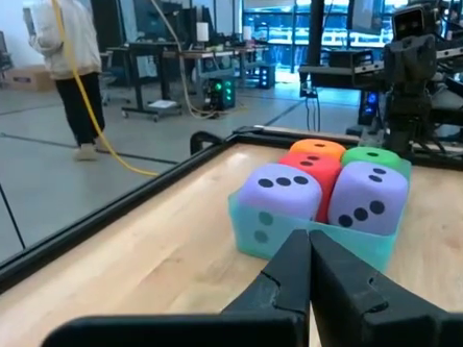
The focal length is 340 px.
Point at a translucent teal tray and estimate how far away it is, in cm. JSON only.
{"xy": [263, 227], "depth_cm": 36.3}
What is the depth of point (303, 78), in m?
1.214
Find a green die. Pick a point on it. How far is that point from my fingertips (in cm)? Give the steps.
Where the fingertips would meet: pixel (307, 241), depth: about 11.0 cm
Green die: pixel (379, 156), depth: about 48.6 cm
Ahead = object depth - fingertip depth = 48.6 - 11.0 = 37.6 cm
Right of the fingertips: about 13.8 cm
Down from the fingertips: about -5.6 cm
Total distance = sqrt(ahead^2 + right^2 + down^2) = sqrt(37.6^2 + 13.8^2 + (-5.6)^2) = 40.4 cm
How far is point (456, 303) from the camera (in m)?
0.329
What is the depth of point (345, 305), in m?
0.067
